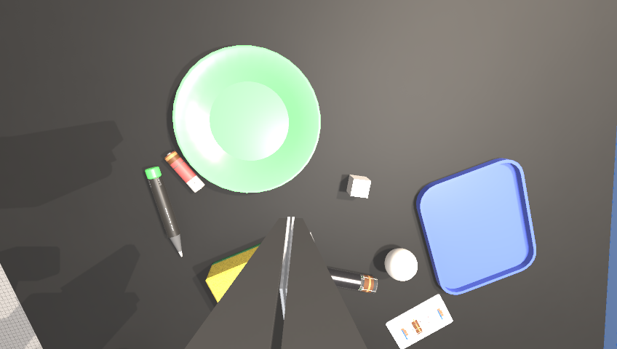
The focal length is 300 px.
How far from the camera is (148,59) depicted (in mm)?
318

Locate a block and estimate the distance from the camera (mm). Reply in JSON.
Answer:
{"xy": [358, 186], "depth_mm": 352}

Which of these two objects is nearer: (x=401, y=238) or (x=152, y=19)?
(x=152, y=19)

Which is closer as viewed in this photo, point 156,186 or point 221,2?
point 221,2

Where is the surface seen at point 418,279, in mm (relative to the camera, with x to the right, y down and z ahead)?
(149, 143, 414)

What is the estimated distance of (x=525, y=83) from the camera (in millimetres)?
366

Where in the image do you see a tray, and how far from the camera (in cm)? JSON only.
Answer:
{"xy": [477, 225], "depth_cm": 40.0}

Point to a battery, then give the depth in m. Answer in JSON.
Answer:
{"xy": [184, 171], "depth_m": 0.335}

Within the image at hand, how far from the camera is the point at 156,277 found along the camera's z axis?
375mm

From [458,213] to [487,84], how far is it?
16.2 centimetres

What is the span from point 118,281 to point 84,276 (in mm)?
39

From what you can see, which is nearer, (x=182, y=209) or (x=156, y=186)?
(x=156, y=186)

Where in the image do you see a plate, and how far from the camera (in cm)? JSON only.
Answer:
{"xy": [246, 118], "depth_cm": 33.8}

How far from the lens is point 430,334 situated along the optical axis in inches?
17.16

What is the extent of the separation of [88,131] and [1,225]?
150mm

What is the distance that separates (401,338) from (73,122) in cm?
49.4

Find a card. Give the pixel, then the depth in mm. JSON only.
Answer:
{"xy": [419, 321], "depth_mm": 429}

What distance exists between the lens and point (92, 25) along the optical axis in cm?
30.6

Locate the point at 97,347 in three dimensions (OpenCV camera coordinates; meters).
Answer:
(-0.271, 0.222, 0.388)

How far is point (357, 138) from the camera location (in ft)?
1.181

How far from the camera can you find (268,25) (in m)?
0.322

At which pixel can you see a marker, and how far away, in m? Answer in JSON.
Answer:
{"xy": [164, 206], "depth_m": 0.341}

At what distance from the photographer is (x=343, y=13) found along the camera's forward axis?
32.7cm
